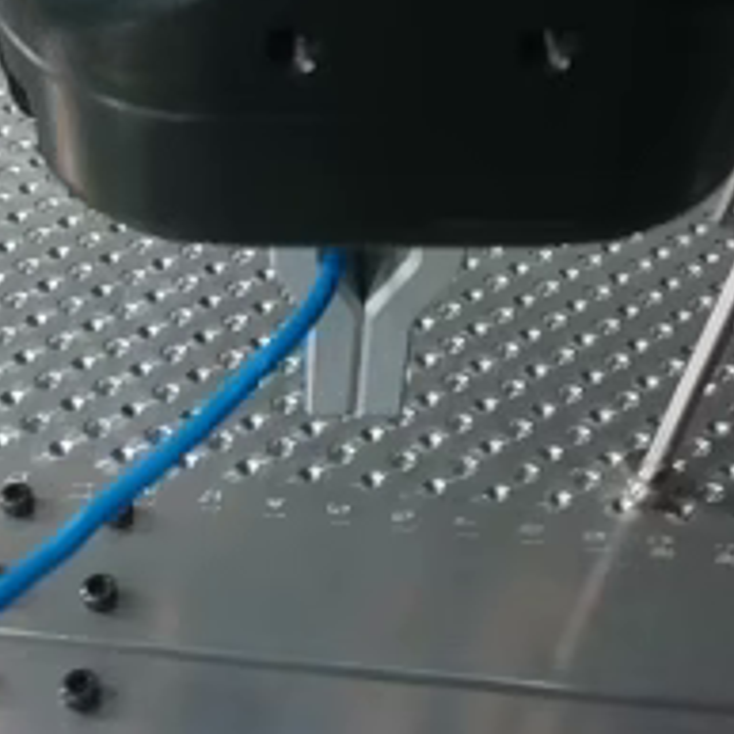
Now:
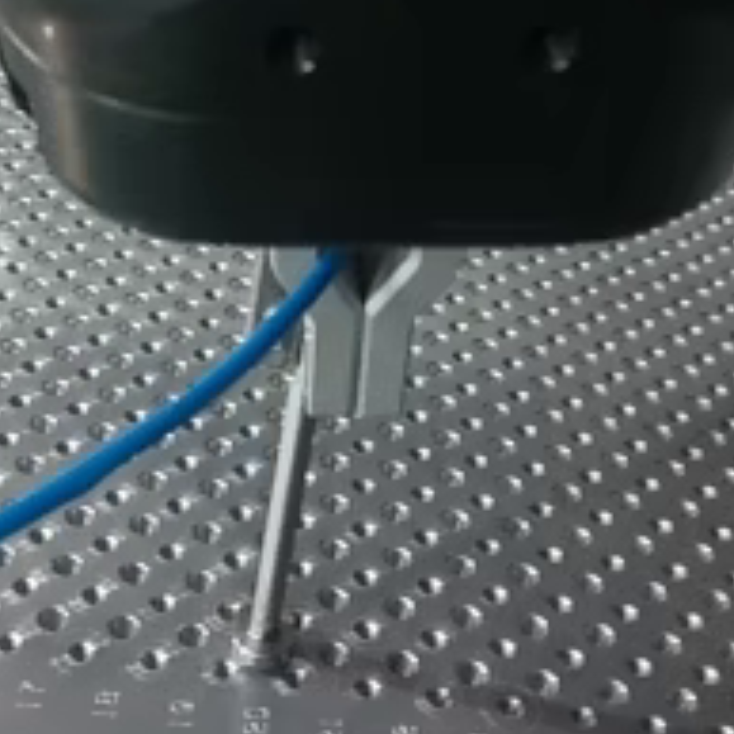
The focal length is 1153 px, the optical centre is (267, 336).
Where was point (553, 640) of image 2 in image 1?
out of view
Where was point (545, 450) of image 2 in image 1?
out of view
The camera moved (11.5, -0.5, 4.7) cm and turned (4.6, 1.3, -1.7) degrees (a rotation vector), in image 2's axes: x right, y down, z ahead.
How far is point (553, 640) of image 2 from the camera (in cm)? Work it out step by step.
In image 1: out of view, so can't triangulate
Estimated depth ≈ 34.2 cm
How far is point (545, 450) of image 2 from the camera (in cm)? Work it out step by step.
In image 1: out of view, so can't triangulate
Estimated depth ≈ 41.4 cm
